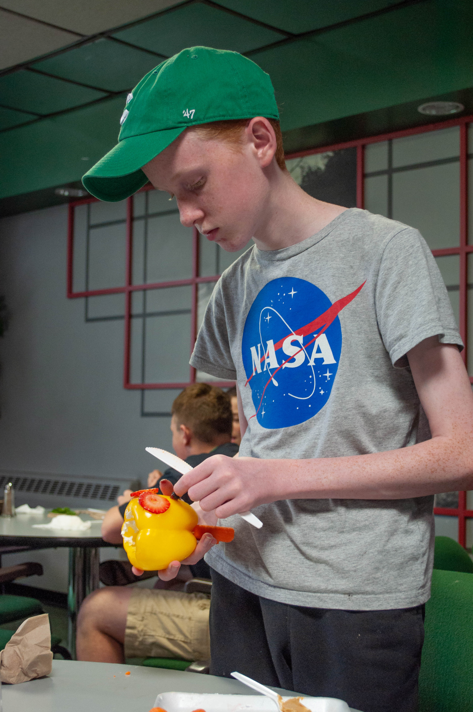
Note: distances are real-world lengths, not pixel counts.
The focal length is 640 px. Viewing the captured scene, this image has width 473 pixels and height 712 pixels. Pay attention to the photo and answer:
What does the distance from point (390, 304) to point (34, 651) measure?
2.12 ft

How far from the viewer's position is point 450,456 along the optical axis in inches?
29.7

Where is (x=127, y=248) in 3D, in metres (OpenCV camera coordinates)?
(-0.75, -0.74, 4.43)

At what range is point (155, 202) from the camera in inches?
168

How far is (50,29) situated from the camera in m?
3.07

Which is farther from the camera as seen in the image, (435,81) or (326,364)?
(435,81)

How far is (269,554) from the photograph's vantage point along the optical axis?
0.85 metres

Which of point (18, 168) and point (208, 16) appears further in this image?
point (18, 168)

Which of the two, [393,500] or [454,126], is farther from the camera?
[454,126]

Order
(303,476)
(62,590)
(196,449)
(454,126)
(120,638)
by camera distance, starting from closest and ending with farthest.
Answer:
(303,476) → (120,638) → (196,449) → (454,126) → (62,590)

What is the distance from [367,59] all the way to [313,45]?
0.28 metres

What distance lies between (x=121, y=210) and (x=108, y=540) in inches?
105

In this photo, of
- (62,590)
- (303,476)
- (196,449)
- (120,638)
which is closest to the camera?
(303,476)

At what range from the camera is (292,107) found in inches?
134

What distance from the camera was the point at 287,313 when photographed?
91 centimetres

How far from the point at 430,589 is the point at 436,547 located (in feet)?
4.11

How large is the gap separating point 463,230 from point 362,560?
8.62 ft

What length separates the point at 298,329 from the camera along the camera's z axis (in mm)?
895

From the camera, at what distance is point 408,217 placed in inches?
129

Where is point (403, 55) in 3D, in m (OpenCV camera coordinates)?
(0.80, -1.44, 3.08)

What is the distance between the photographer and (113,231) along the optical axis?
14.9 feet

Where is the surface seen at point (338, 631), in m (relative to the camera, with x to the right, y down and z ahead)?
(0.12, 0.34, 0.78)

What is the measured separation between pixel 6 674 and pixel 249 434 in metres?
0.45
